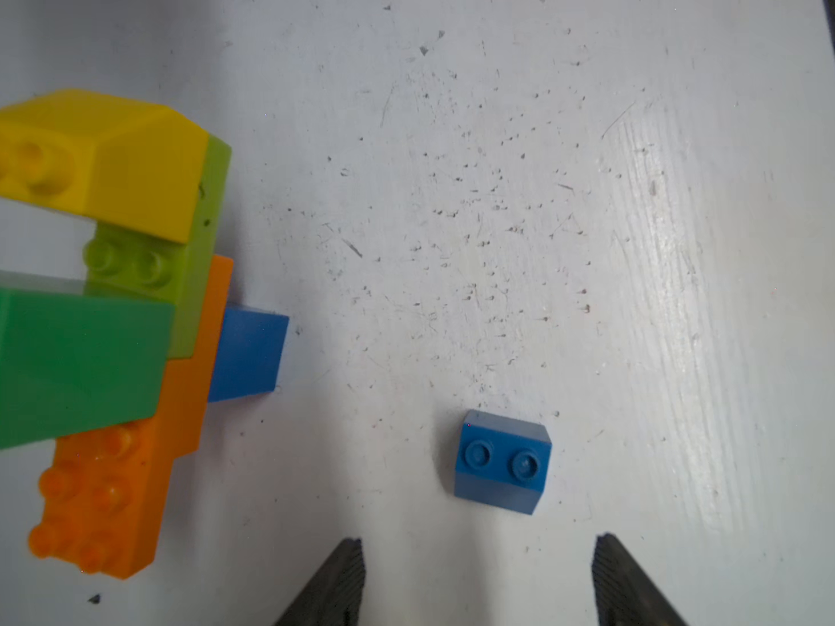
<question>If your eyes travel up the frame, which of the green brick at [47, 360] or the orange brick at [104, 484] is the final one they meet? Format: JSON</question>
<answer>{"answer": "the green brick"}</answer>
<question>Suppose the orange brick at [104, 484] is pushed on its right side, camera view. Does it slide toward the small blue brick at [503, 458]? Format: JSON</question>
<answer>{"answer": "no"}</answer>
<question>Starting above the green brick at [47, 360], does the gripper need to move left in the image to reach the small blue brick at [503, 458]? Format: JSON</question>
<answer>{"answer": "no"}</answer>
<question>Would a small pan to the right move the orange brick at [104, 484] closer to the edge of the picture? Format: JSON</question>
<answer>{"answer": "yes"}</answer>
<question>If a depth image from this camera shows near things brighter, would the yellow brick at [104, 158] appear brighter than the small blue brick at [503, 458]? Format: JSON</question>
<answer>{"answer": "yes"}</answer>
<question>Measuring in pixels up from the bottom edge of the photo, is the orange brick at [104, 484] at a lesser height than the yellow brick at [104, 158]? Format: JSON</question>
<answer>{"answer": "yes"}</answer>
